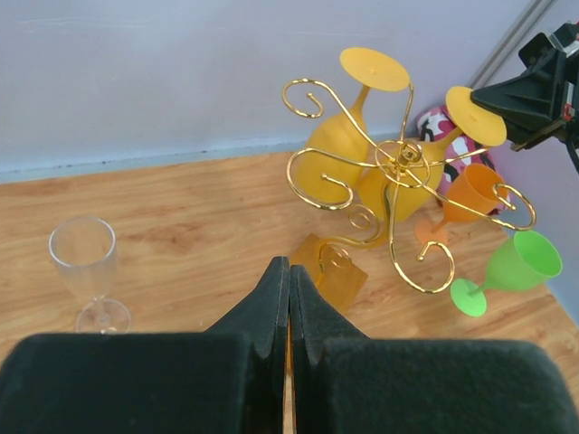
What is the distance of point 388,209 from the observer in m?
0.394

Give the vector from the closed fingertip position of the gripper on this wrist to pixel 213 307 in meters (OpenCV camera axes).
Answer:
(-0.109, 0.110, 0.410)

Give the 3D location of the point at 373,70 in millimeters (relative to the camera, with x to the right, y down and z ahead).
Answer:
(84, -147, 391)

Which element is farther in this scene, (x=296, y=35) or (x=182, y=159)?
(x=182, y=159)

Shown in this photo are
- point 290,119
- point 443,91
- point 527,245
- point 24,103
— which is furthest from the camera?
point 443,91

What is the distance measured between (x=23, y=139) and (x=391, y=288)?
62.1 centimetres

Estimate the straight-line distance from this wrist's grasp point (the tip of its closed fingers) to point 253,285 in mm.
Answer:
460

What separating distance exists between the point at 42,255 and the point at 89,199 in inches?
4.33

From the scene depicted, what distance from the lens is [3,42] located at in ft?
1.499

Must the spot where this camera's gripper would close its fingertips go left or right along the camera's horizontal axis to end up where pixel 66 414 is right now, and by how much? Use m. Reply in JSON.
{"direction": "left", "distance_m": 0.017}

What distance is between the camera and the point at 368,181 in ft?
1.286

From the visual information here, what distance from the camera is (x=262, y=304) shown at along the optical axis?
10.0 cm

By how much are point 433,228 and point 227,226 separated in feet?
1.325

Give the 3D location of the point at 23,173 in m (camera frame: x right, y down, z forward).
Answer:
(-0.411, -0.068, 0.599)

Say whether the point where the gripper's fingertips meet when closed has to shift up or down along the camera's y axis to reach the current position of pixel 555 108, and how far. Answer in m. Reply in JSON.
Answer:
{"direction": "up", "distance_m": 0.130}

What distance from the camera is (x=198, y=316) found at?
545mm

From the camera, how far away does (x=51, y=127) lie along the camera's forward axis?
57.1 centimetres

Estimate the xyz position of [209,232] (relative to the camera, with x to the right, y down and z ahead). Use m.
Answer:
(-0.129, 0.025, 0.628)

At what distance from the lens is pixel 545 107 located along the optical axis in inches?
15.76

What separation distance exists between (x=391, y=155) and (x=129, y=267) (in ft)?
1.307

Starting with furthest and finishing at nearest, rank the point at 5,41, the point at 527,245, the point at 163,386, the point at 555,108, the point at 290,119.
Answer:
the point at 290,119 > the point at 527,245 > the point at 5,41 > the point at 555,108 > the point at 163,386

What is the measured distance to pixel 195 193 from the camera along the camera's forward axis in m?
0.665

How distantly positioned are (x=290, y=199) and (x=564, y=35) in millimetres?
452

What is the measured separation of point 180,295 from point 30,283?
7.57 inches

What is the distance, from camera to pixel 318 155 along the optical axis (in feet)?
1.481

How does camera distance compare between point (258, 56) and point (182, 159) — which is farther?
point (182, 159)

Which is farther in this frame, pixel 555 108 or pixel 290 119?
pixel 290 119
